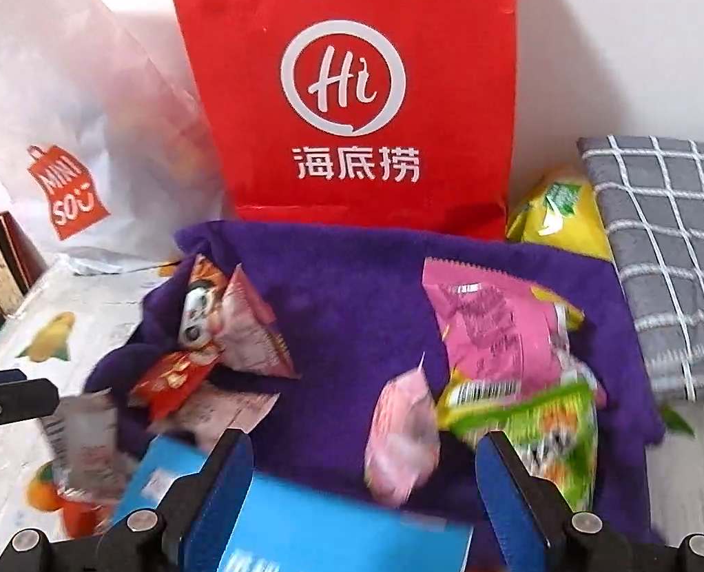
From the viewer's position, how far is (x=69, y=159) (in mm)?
296

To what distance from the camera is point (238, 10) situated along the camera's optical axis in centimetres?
23.4

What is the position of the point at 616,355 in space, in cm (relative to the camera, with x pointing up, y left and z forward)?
(-3.9, -16.1, 22.0)

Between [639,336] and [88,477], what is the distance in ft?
1.159

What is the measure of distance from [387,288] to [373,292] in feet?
0.037

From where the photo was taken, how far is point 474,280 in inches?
9.55

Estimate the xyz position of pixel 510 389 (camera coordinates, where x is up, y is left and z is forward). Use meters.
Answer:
(-0.052, -0.081, 0.203)

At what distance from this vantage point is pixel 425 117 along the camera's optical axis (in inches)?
10.31

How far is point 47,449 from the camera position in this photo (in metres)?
0.245

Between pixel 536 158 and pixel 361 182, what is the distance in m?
0.185

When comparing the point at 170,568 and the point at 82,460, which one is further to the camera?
the point at 82,460

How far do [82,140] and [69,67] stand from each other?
0.208 feet

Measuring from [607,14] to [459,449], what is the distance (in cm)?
36.9

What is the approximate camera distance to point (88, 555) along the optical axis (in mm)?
60

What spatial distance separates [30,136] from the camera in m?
0.275

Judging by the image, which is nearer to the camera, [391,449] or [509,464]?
[509,464]

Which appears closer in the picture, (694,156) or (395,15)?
(395,15)

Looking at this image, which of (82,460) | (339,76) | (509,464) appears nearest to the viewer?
(509,464)

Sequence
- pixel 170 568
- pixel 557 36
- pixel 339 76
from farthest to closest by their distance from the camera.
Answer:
pixel 557 36 → pixel 339 76 → pixel 170 568

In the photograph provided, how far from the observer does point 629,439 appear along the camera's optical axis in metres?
0.177

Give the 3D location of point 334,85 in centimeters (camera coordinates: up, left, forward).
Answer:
(13.4, 1.2, 26.0)

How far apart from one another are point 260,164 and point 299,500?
0.253 m

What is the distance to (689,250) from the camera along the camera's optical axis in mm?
252
